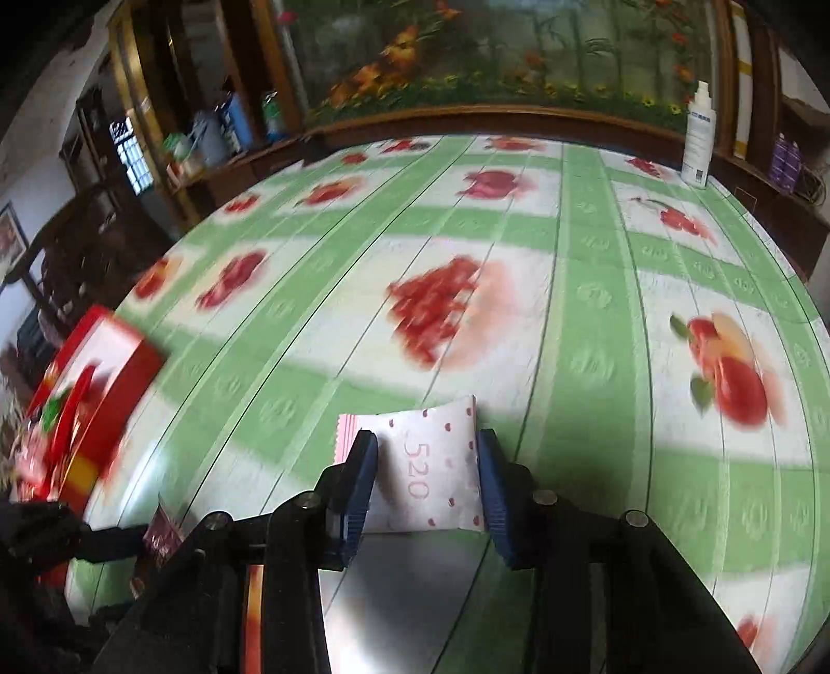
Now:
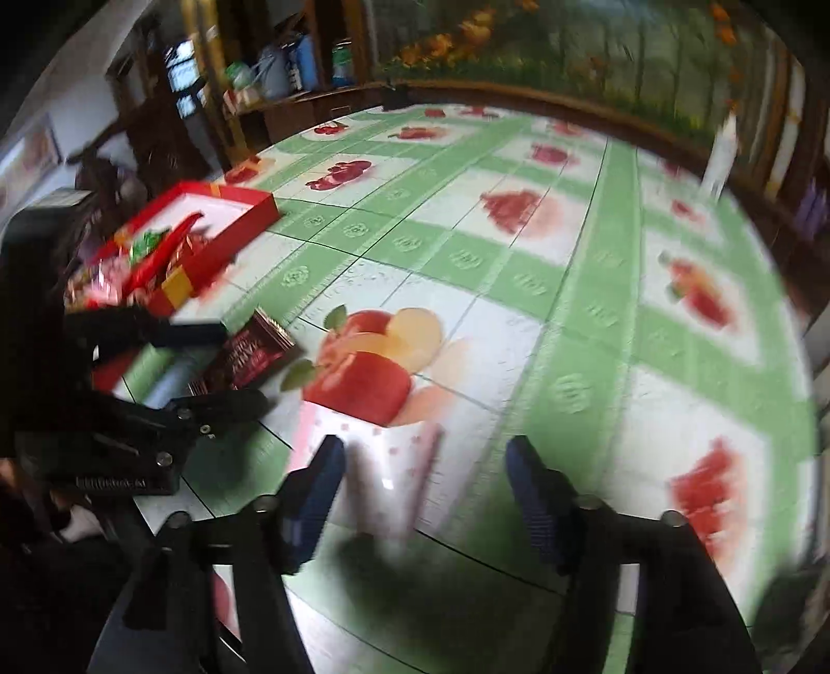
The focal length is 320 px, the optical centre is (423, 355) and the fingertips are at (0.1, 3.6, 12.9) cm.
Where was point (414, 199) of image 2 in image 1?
[297, 316]
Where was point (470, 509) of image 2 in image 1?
out of view
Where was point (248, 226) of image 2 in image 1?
[130, 384]
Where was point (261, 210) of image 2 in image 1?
[139, 361]
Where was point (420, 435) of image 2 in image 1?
out of view
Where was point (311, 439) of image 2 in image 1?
out of view
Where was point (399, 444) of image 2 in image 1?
out of view
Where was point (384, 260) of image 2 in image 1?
[251, 447]
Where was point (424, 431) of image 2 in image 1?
out of view
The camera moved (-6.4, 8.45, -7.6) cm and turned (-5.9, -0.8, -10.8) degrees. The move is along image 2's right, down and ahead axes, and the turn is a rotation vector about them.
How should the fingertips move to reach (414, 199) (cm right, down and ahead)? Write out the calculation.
In image 1: (297, 316)
Lens distortion: small
Without the rotation = (297, 316) rotated by (5.9, 0.8, 10.8) degrees = (312, 259)
Shift in x = 312 - 414 = -102 px
Pixels from centre = 312 - 423 = -111 px
Depth = (focal length · move right - pixels from centre · move ahead) / shift = (320 · (-6.4) - (-111) · (-7.6)) / (-102) = (-2048 - 843.6) / (-102) = -2891.6 / (-102) = 28.3 cm
Right of the camera ≈ -0.9 cm
Down from the camera ≈ -15.2 cm
From the fingertips = (right, down, depth) - fingertips = (-0.9, -15.2, 28.3) - (0.1, 3.6, 12.9) = (-1.0, -18.8, 15.4) cm
Would closing now pinch that exact spot? no
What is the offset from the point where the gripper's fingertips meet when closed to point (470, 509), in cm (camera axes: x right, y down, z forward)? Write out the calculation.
In image 1: out of view, so can't triangulate
Depth ≈ 12.6 cm
Right of the camera ≈ 2.0 cm
Down from the camera ≈ 6.7 cm
From the fingertips = (right, down, depth) - fingertips = (2.0, 6.7, 12.6) - (0.1, 3.6, 12.9) = (1.9, 3.1, -0.3) cm
Would closing now pinch that exact spot? no
